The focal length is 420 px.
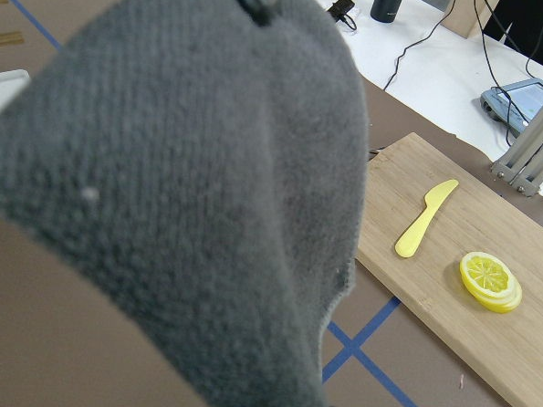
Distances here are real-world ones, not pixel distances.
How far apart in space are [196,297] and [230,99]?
0.153 feet

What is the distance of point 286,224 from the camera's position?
130 mm

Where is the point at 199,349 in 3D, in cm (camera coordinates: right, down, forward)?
(-1.7, 3.5, 10.2)

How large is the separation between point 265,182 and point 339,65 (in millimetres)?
52

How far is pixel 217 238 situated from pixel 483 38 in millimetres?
1339

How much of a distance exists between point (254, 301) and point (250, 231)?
1.8 cm

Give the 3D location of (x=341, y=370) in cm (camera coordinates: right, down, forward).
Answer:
(6.6, 15.7, 39.8)

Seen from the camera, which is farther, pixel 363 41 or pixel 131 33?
pixel 363 41

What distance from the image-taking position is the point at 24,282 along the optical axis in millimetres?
407

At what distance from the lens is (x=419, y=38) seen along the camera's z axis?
3.708 ft

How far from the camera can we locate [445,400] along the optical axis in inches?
15.50

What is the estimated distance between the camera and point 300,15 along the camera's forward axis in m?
0.122

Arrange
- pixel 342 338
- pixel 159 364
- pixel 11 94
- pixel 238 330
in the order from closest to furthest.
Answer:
pixel 238 330, pixel 159 364, pixel 342 338, pixel 11 94

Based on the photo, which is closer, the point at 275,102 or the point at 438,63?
the point at 275,102

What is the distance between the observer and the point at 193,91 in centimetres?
9.2

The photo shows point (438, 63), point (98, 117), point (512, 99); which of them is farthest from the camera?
point (438, 63)

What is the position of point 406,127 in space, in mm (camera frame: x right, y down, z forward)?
(214, -121, 666)

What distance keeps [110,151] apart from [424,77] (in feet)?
3.436

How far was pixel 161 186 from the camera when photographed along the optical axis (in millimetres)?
87

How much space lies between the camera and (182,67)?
0.297 feet

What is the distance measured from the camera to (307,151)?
5.08 inches

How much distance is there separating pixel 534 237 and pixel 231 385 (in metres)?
0.545
